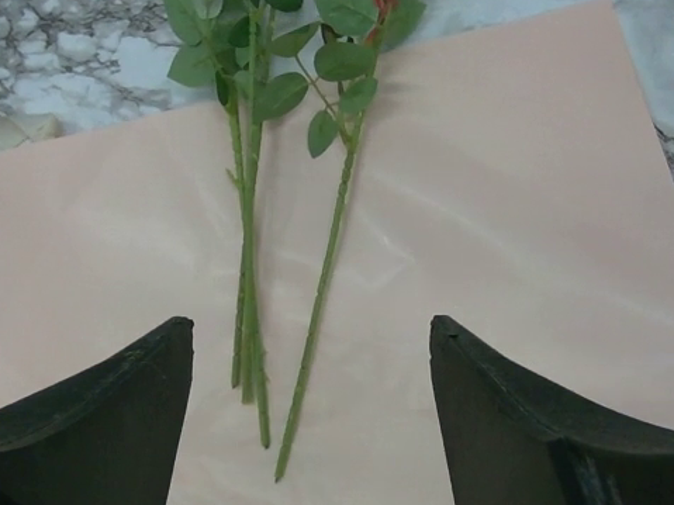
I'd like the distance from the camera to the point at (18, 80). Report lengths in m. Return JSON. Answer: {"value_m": 0.45}
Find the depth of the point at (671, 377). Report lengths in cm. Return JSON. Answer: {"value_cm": 32}
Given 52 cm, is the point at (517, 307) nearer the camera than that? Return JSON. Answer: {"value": true}
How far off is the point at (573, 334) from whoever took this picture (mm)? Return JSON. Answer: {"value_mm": 333}
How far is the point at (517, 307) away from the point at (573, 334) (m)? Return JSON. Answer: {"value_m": 0.04}
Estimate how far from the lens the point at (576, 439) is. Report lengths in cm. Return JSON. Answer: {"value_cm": 7}
